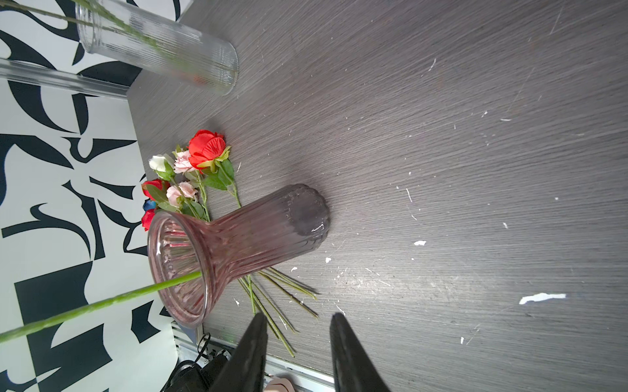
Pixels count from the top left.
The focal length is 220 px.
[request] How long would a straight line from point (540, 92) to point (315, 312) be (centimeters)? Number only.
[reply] 38.0
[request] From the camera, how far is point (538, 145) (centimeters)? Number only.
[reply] 20.3
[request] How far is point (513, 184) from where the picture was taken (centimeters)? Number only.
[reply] 21.6
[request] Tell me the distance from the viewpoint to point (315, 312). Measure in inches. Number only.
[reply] 14.9
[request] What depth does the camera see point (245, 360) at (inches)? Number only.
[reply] 2.6
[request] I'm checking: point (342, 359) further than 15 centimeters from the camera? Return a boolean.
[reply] False
